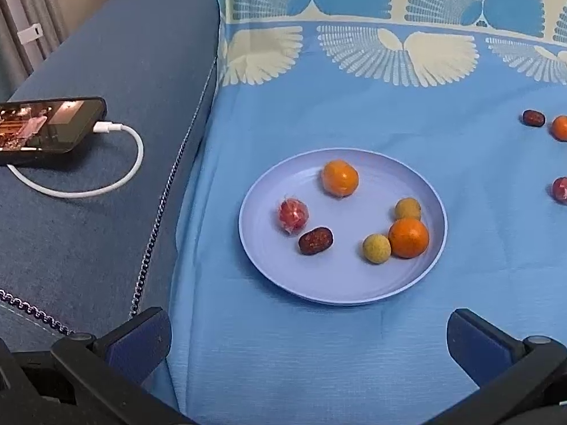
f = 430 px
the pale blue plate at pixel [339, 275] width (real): 199 mm
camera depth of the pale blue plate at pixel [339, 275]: 384 mm
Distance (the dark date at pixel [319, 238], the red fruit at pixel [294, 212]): 37 mm
